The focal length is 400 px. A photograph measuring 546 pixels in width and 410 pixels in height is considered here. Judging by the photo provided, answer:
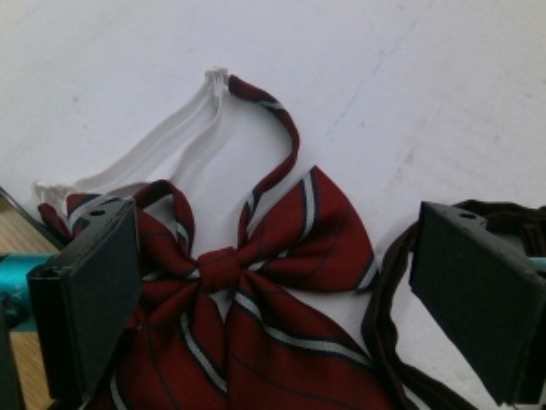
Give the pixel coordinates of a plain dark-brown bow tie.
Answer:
[380, 329]

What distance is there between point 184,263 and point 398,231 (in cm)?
9.6

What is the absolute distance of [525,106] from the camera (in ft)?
0.709

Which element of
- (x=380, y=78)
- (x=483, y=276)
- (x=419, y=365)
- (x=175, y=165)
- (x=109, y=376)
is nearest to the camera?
(x=483, y=276)

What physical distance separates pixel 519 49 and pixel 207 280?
0.215 m

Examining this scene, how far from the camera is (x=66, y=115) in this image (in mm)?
190

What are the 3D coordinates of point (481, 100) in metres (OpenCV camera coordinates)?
(0.108, -0.055, 0.215)

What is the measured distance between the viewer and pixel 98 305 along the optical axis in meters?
0.075

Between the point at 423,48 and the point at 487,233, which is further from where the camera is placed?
the point at 423,48

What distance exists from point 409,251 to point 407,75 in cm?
10.4

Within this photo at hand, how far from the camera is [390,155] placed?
19.8 cm

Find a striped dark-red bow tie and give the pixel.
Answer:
(265, 278)

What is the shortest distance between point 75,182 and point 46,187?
15 millimetres

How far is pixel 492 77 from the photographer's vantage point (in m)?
0.222

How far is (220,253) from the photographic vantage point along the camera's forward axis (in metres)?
0.156

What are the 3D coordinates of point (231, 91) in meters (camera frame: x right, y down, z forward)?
(-0.022, -0.058, 0.199)

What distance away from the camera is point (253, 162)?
0.621ft

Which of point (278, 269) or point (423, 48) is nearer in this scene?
point (278, 269)

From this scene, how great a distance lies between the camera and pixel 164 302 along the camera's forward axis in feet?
0.485
